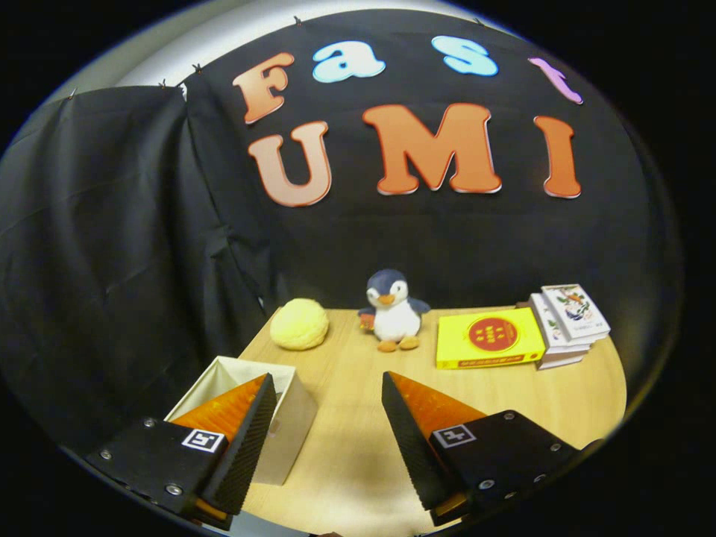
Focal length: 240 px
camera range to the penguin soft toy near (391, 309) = 59.0 cm
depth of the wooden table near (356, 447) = 34.8 cm
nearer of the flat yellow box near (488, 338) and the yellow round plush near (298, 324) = the flat yellow box
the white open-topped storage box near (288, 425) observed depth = 31.4 cm
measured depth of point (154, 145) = 56.9 cm
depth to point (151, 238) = 59.2 cm
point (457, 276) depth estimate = 76.9 cm
